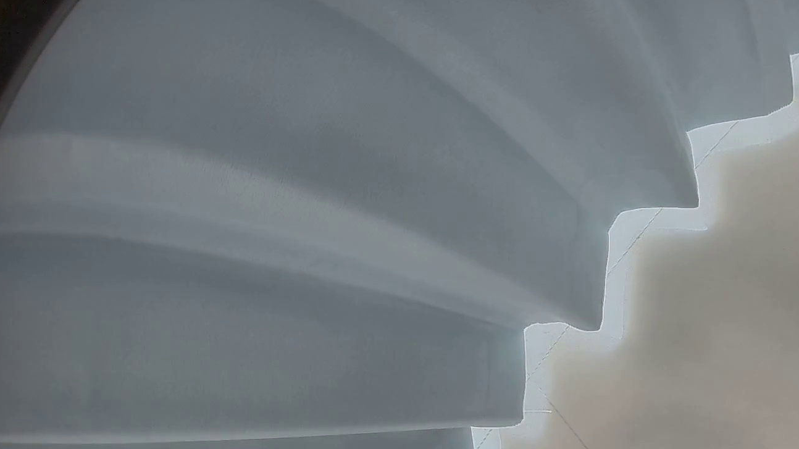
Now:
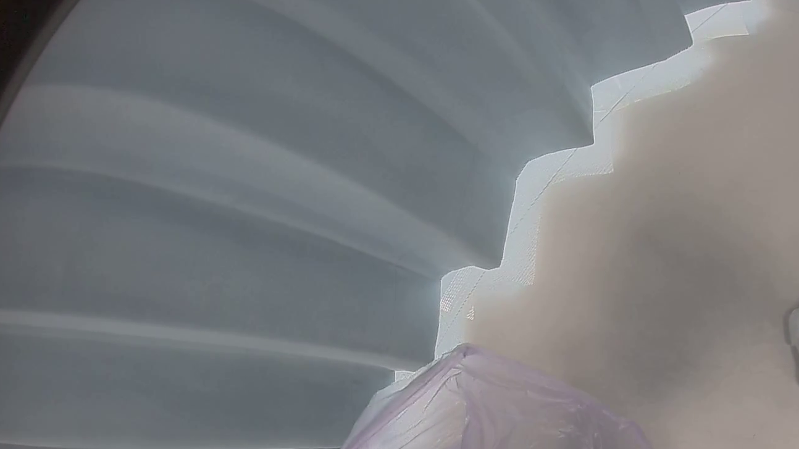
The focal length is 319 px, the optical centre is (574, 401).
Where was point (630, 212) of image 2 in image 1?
[734, 284]
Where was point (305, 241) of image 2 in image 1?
[394, 308]
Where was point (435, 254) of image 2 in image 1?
[527, 313]
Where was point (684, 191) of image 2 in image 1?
[789, 270]
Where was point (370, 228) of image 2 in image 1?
[468, 294]
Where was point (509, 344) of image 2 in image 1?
[606, 405]
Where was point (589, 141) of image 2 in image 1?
[693, 201]
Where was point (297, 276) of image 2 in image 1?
[391, 350]
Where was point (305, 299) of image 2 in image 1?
[403, 375]
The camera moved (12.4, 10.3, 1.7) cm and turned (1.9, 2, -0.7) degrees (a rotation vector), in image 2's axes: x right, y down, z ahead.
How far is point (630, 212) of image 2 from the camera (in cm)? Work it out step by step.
Same point in image 1: (734, 284)
Lens distortion: too large to triangulate
Depth ~ 36.5 cm
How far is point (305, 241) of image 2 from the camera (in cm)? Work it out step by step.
Same point in image 1: (394, 308)
Lens distortion: too large to triangulate
Depth ~ 29.9 cm
